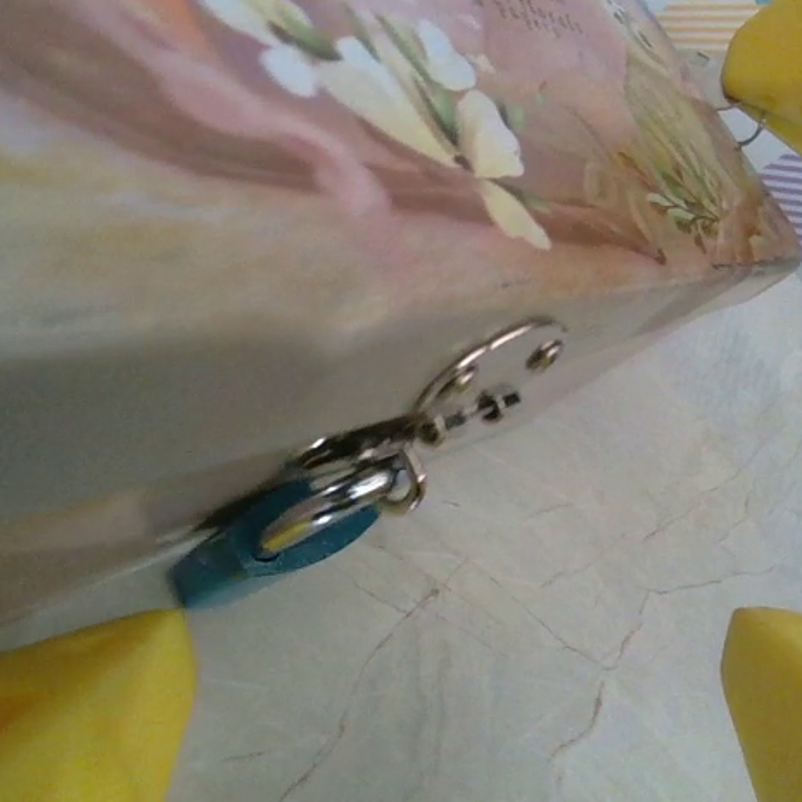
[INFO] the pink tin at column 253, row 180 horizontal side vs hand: Left.
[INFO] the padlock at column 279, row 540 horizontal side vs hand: Left.
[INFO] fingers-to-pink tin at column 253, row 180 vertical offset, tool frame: Up: 6.2cm.
